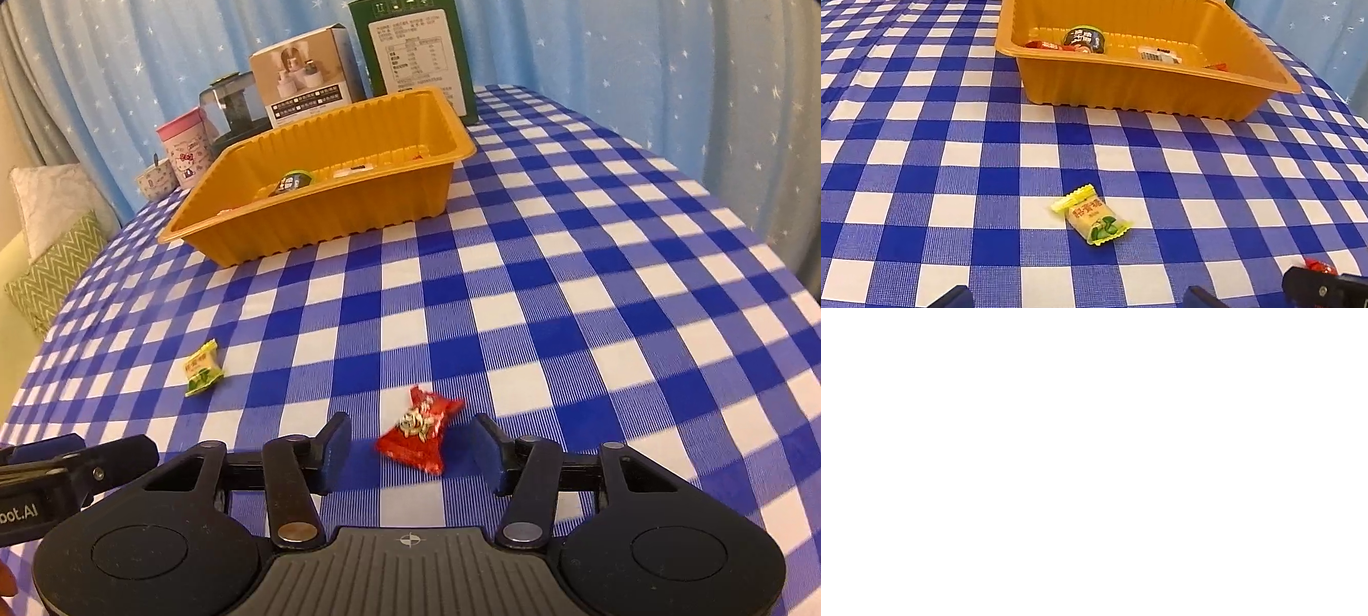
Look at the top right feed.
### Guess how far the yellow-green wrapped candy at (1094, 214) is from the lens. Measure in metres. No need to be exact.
Depth: 0.23 metres.

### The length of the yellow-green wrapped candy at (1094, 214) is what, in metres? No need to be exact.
That's around 0.04 metres.

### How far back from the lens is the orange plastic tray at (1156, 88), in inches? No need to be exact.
12 inches or so.

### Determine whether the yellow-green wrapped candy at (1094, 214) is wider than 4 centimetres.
no

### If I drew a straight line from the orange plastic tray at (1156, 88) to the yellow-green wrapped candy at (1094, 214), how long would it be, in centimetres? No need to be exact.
roughly 14 centimetres

